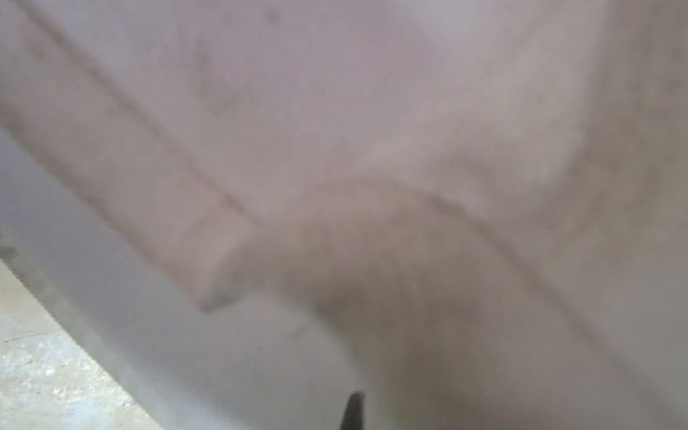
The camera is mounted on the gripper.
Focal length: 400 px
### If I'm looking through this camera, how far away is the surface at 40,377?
Looks like 203 millimeters.

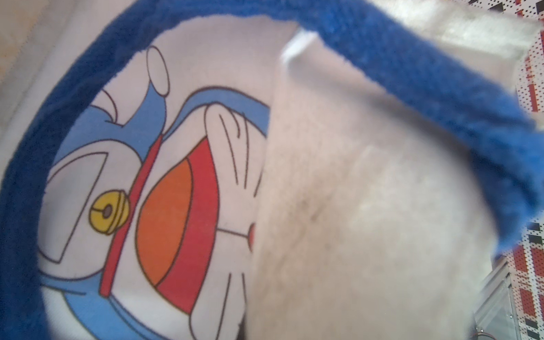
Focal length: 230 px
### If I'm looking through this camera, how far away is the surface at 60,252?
Looks like 129 millimeters.

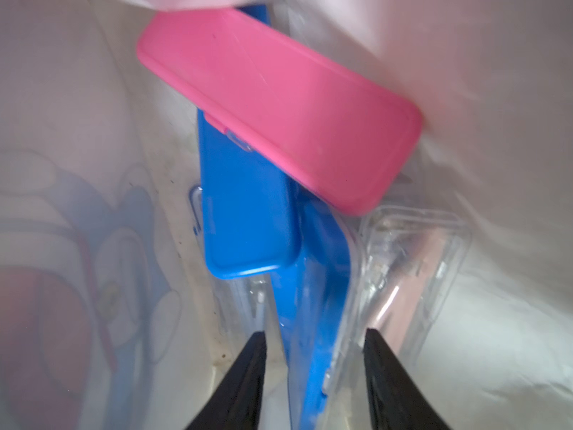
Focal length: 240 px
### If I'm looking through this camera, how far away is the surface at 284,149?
Looks like 109 millimeters.

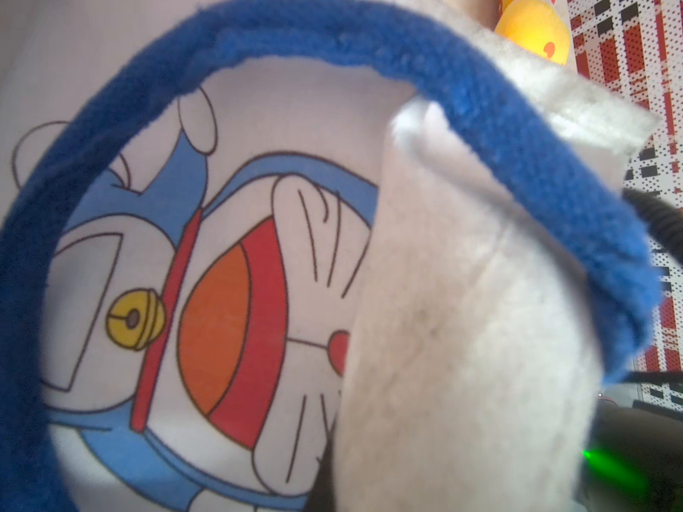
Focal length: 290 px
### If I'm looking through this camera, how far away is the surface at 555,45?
Looks like 334 millimeters.

